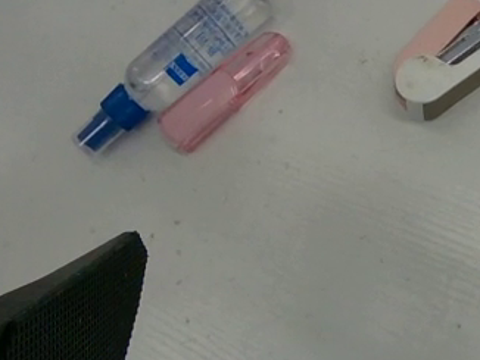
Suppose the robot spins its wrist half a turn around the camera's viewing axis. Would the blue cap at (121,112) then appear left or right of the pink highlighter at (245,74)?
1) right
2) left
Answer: 1
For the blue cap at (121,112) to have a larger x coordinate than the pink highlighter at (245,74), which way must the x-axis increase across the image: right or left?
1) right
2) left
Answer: 2
